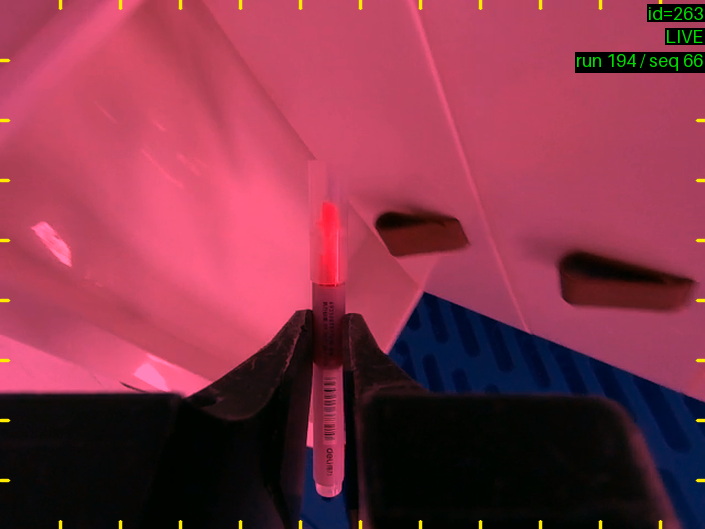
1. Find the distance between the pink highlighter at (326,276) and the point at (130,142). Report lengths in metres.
about 0.136 m
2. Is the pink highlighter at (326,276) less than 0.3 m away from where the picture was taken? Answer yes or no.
yes
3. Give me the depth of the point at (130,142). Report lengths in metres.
about 0.206 m
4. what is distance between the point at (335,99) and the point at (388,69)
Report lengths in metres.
about 0.031 m
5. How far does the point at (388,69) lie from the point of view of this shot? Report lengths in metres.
about 0.136 m
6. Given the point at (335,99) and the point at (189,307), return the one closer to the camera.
the point at (335,99)
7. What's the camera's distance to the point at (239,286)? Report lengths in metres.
about 0.284 m
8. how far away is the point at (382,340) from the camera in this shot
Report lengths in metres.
about 0.288 m
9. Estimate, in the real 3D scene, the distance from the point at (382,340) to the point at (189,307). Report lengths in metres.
about 0.124 m
